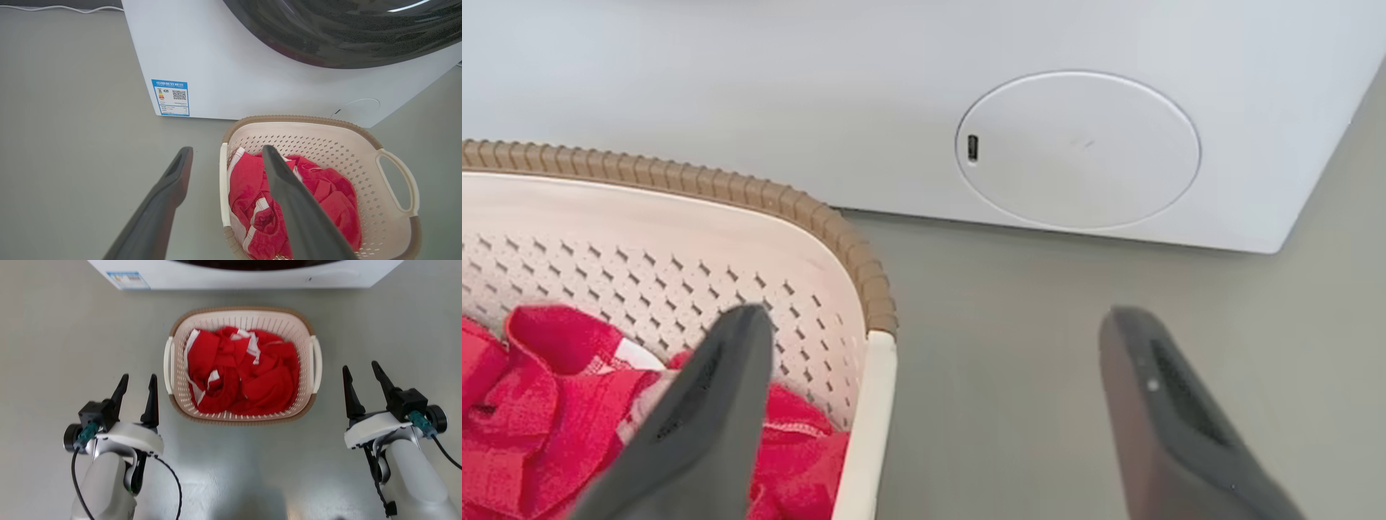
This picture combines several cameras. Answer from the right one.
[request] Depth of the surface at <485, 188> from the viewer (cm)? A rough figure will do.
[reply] Approx. 30 cm
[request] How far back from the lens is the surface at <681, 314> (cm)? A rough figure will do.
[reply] Approx. 33 cm
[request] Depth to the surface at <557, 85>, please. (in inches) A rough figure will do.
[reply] Approx. 14 in
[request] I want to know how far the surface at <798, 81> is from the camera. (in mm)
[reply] Approx. 330 mm
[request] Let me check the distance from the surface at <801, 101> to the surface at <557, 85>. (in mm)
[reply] Approx. 104 mm
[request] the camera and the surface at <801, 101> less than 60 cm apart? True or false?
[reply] True
